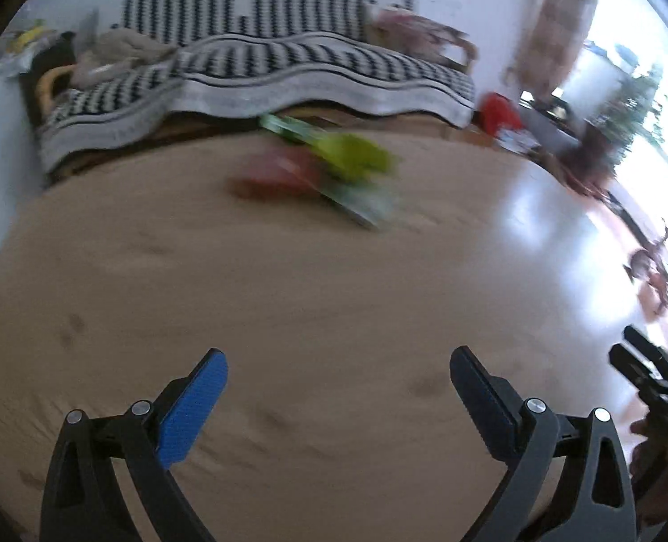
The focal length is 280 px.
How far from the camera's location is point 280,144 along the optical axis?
0.35 m

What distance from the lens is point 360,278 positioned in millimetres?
239

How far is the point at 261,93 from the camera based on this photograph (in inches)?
26.24

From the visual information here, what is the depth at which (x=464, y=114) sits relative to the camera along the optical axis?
0.91 metres

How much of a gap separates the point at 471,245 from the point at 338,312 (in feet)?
0.58

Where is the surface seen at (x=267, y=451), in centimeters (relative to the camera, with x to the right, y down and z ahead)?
(-4.4, 11.9, 15.0)

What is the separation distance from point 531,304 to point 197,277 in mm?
342

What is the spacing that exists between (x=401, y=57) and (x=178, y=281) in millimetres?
1047

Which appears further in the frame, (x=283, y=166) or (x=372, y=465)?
(x=283, y=166)

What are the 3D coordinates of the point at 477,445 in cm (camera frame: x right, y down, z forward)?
(11.2, 13.6, 16.2)

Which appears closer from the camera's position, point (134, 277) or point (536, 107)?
point (134, 277)

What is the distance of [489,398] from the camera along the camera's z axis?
2.80 inches

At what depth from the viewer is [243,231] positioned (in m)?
0.25

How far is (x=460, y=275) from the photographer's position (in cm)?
25.7

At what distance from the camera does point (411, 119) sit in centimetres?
89.4

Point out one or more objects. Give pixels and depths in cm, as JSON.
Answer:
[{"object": "table", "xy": [290, 296], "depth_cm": 22.1}]

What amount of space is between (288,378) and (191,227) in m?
0.18

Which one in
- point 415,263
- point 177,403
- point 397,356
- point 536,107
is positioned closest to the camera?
point 177,403
